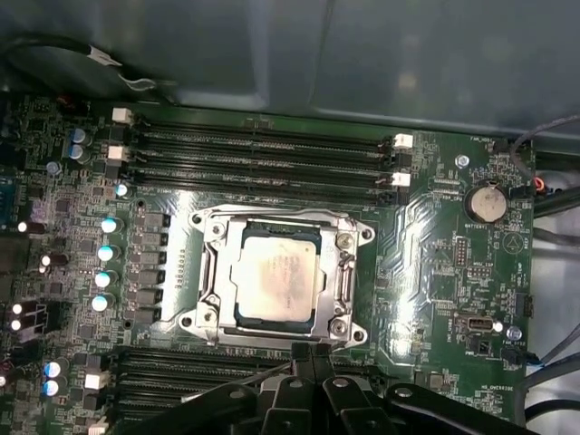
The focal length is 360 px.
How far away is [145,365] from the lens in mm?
190

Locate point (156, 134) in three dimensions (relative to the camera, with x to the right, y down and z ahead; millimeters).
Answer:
(-72, -48, 197)

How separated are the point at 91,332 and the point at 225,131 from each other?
130 millimetres

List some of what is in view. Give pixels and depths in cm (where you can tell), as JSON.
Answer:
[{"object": "cpu cover", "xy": [343, 272], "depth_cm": 19.3}, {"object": "thin metal lever", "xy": [258, 372]}]

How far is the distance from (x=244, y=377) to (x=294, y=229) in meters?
0.08

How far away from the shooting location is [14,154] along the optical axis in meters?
0.19

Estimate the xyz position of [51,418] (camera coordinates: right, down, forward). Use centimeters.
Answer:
(-12.6, 10.5, 18.9)

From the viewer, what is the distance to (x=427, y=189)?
0.666 ft

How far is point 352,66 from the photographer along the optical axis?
0.15 meters

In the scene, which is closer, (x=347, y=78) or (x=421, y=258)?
(x=347, y=78)

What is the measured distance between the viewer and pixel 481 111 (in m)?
0.18

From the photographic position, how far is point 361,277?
0.20m

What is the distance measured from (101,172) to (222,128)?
72 mm

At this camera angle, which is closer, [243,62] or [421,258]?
[243,62]

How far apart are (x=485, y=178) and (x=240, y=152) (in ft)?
0.46

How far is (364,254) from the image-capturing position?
200 mm

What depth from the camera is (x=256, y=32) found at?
5.16 inches

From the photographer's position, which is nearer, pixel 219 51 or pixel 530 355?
pixel 219 51
